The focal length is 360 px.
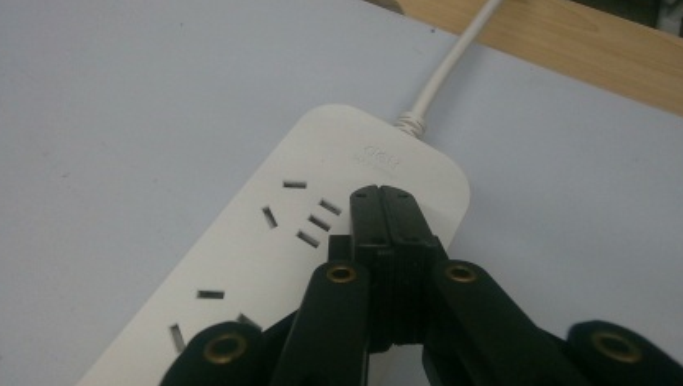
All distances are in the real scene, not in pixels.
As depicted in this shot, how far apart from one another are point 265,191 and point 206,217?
0.140 ft

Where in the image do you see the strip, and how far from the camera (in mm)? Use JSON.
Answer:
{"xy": [271, 243], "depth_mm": 109}

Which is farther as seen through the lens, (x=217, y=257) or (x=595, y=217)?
(x=595, y=217)

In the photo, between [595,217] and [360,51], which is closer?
[595,217]

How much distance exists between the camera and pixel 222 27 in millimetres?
192

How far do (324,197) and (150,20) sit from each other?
0.508 feet

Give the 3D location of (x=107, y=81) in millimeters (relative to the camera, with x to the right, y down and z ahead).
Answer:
(-114, -54, 172)

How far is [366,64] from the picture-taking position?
0.187 metres

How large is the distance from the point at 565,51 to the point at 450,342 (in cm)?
23.8

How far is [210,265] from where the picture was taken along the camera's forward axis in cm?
10.5

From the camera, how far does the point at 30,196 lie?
144 mm

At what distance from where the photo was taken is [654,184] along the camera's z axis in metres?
0.167

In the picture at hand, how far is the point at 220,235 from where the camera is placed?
109 mm

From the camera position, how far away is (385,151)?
12.6 centimetres

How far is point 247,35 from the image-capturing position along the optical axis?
0.624ft

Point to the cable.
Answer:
(457, 53)

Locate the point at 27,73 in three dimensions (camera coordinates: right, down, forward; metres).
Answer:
(-0.152, -0.058, 0.171)

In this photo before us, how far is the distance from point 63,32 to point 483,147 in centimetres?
22.1

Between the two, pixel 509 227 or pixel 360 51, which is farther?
pixel 360 51
